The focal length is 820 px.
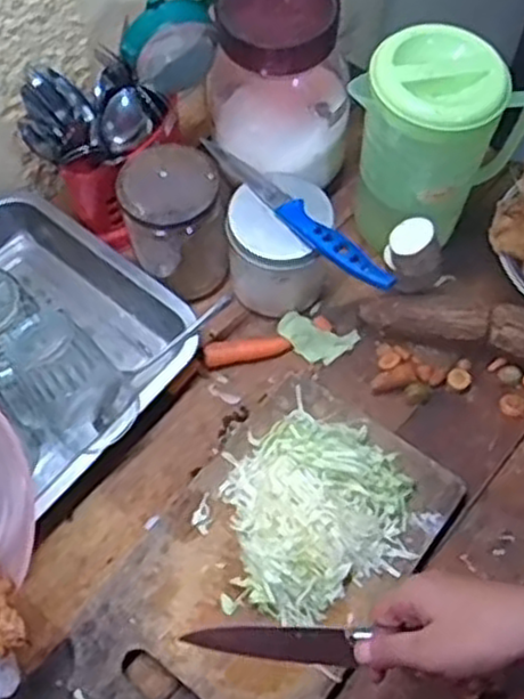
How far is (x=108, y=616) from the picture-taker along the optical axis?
2.033 ft

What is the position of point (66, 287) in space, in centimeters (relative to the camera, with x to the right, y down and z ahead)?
(-18.0, -5.9, 76.9)

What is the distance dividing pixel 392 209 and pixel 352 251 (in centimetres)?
9.6

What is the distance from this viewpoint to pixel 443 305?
0.711 meters

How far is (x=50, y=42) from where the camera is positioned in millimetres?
713

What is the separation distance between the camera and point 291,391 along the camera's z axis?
699 mm

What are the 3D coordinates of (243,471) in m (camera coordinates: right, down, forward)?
(-0.013, 0.096, 0.656)

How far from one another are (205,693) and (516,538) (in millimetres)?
269

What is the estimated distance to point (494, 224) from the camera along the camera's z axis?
703 millimetres

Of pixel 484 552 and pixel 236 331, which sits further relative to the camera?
pixel 236 331

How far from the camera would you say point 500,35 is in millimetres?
1575

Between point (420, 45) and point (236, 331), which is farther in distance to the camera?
point (236, 331)

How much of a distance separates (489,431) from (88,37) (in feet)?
1.646

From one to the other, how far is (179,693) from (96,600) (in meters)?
0.091

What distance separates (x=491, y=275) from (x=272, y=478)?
0.292m

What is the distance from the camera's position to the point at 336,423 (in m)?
0.678

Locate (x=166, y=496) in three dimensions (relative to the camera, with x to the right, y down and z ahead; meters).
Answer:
(-0.075, 0.118, 0.674)

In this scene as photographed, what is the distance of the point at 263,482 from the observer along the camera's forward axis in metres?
0.642

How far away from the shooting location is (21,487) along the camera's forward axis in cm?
57.8

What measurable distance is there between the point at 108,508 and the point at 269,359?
0.601ft

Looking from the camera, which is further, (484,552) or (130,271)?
(130,271)
